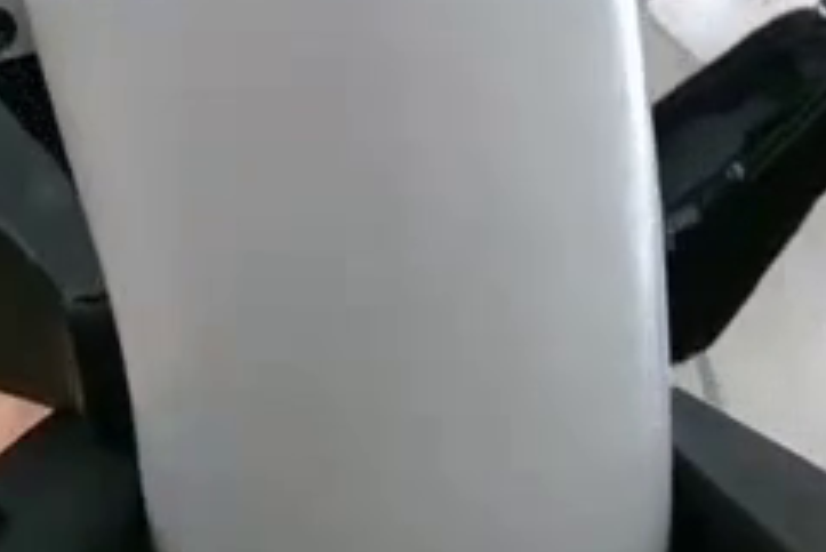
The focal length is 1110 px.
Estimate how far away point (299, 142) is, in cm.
6.9
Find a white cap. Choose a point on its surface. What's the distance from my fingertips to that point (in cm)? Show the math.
Where the fingertips would meet: at (401, 413), depth ≈ 11.0 cm
White cap: at (361, 245), depth ≈ 7.0 cm
Ahead = object depth - fingertip depth = 7.0 - 11.0 = -4.0 cm
Right of the fingertips ≈ -0.6 cm
Down from the fingertips ≈ -1.7 cm
Straight-line distance = √(ahead² + right² + down²) = √((-4.0)² + (-0.6)² + (-1.7)²) = 4.4 cm
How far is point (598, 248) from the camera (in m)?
0.075
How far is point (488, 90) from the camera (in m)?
0.069
